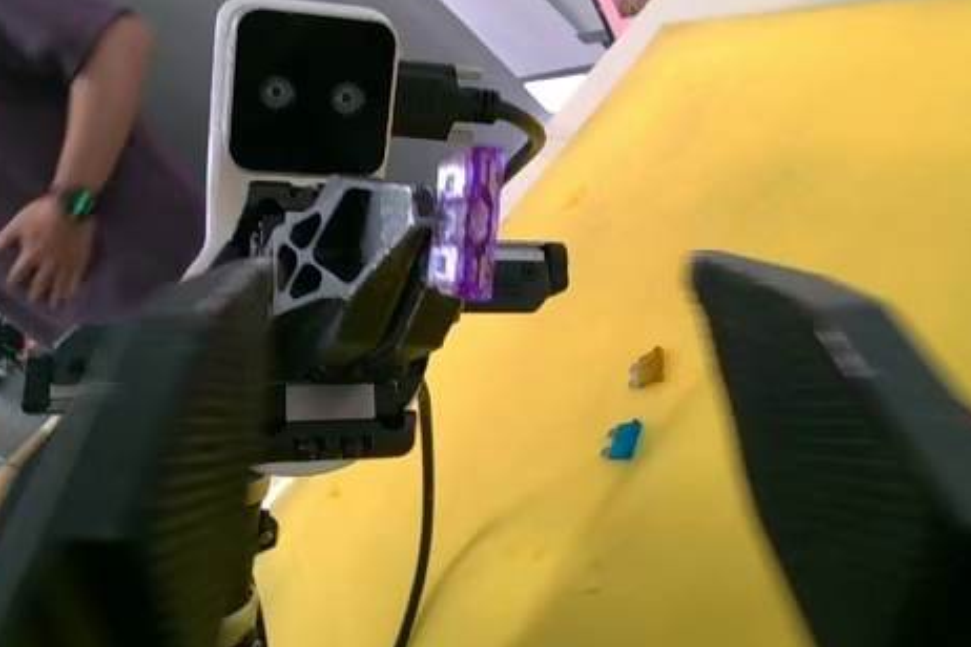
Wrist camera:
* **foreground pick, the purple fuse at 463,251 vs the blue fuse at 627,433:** the purple fuse
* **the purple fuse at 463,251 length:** 1.8 cm
